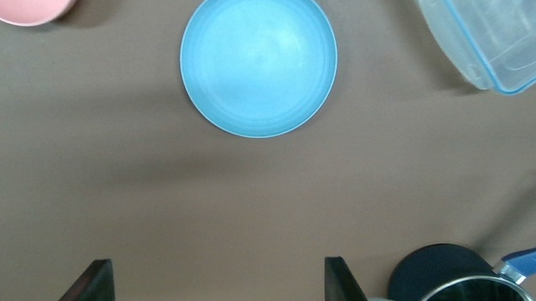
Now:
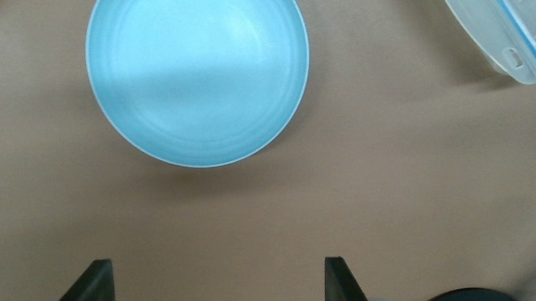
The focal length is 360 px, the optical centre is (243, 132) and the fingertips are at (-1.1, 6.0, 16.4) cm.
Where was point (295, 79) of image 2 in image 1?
[325, 80]
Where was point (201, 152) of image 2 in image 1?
[253, 127]
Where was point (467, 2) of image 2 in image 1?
[445, 32]
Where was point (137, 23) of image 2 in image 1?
[215, 33]
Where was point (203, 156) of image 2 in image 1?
[254, 130]
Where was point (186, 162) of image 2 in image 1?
[243, 133]
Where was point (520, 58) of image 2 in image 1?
[478, 72]
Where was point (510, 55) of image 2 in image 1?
[472, 69]
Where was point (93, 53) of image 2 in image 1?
[184, 53]
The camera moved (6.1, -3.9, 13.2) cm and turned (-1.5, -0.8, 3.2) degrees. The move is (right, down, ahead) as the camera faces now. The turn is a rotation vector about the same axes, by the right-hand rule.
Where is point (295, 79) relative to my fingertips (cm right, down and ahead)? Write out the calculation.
Same point in image 1: (325, 80)
Lens distortion: small
With the camera's turn undone = (325, 80) rotated by (1.5, 0.8, -3.2) degrees = (327, 65)
Parallax in x = 327 - 295 = 32 px
Pixels from centre = 327 - 243 = 84 px
Depth = (focal length × move right - pixels from centre × move ahead) / parallax = (360 × 6.1 - 84 × 13.2) / 32 = (2196 - 1108.8) / 32 = 1087.2 / 32 = 34.0 cm
Right of the camera = (x - centre x) × depth / focal length = (295 - 243) × 34.0 / 360 = 4.9 cm
Down from the camera = (y - centre y) × depth / focal length = (79 - 132) × 34.0 / 360 = -5.0 cm
Offset = (right, down, depth) - fingertips = (4.9, -5.0, 34.0) - (-1.1, 6.0, 16.4) = (6.0, -11.0, 17.6) cm
Is that point where the fingertips would close? no
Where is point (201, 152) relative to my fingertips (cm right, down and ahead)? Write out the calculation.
Same point in image 1: (253, 127)
Lens distortion: small
With the camera's turn undone = (253, 127) rotated by (1.5, 0.8, -3.2) degrees = (257, 117)
Parallax in x = 257 - 201 = 56 px
Pixels from centre = 257 - 243 = 14 px
Depth = (focal length × move right - pixels from centre × move ahead) / parallax = (360 × 6.1 - 14 × 13.2) / 56 = (2196 - 184.8) / 56 = 2011.2 / 56 = 35.9 cm
Right of the camera = (x - centre x) × depth / focal length = (201 - 243) × 35.9 / 360 = -4.2 cm
Down from the camera = (y - centre y) × depth / focal length = (152 - 132) × 35.9 / 360 = 2.0 cm
Offset = (right, down, depth) - fingertips = (-4.2, 2.0, 35.9) - (-1.1, 6.0, 16.4) = (-3.1, -4.0, 19.5) cm
Is that point where the fingertips would close? no
